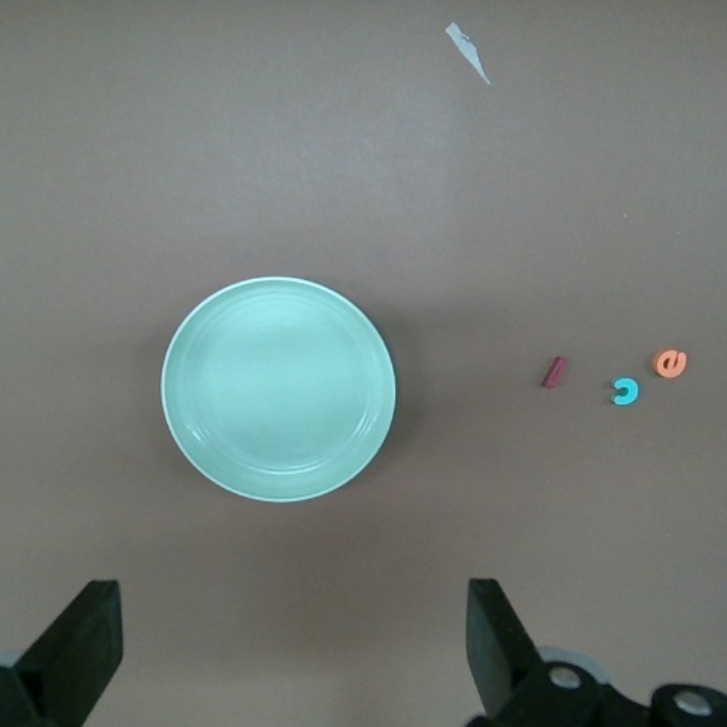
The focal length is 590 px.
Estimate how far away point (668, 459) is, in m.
0.541
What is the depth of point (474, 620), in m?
0.139
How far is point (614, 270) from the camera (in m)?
0.500
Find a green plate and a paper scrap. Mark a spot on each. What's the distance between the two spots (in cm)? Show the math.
Green plate: pixel (279, 379), depth ~ 51.4 cm
Paper scrap: pixel (461, 38), depth ~ 45.9 cm
Difference in the image plane ~ 30.7 cm
Depth difference = 51.4 - 45.9 = 5.5 cm
Straight-line distance = sqrt(difference in the image plane**2 + depth difference**2) = sqrt(30.7**2 + 5.5**2) = 31.2 cm
